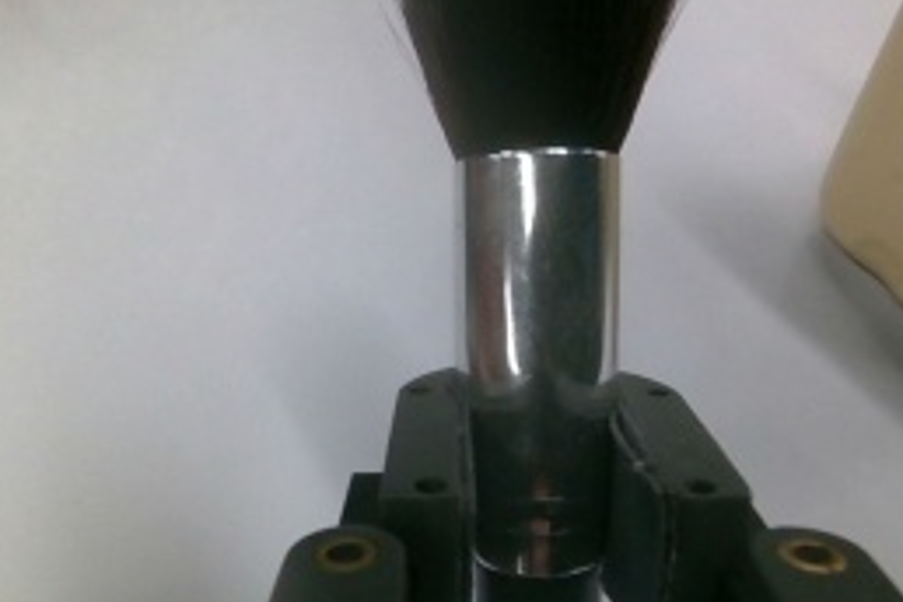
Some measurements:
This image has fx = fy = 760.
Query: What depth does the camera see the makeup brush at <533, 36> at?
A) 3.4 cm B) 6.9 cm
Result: B
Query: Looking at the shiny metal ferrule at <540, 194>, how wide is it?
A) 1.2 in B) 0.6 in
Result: B
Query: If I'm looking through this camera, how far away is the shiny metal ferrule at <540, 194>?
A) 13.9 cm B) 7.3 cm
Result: B
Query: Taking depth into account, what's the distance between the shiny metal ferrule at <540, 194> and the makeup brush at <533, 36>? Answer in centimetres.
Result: 1.4 cm
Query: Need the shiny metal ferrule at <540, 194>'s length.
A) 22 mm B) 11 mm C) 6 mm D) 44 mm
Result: D
